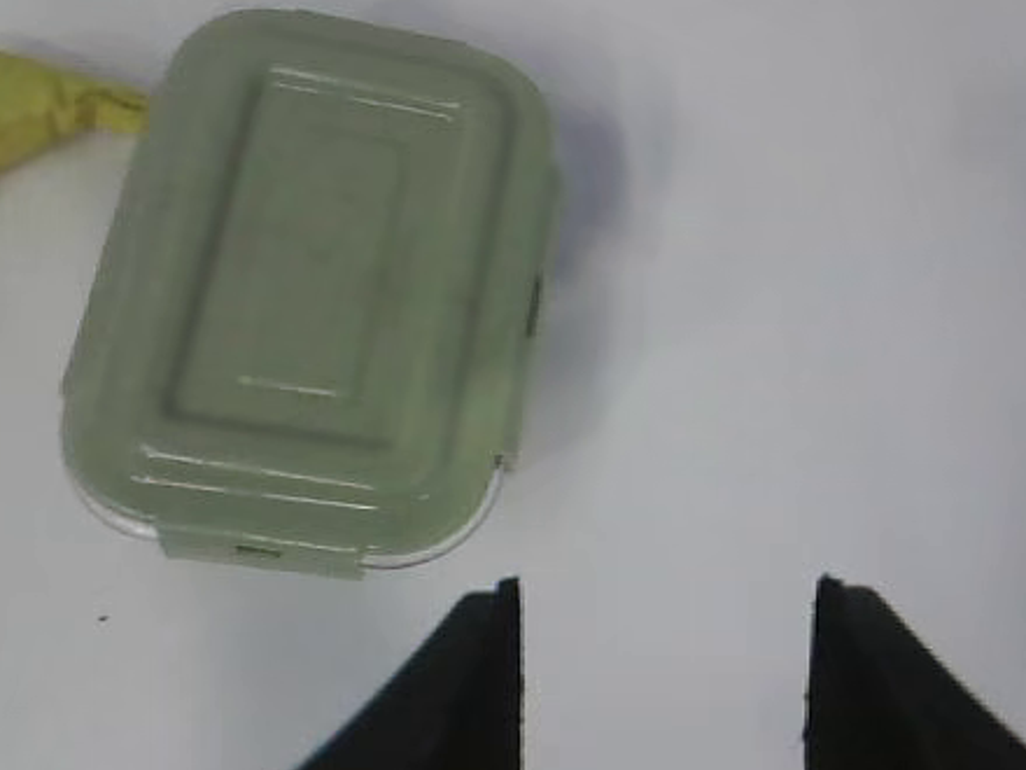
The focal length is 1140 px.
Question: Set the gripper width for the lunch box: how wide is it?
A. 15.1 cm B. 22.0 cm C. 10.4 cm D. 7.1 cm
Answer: C

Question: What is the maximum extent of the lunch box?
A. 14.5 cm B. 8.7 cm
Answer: A

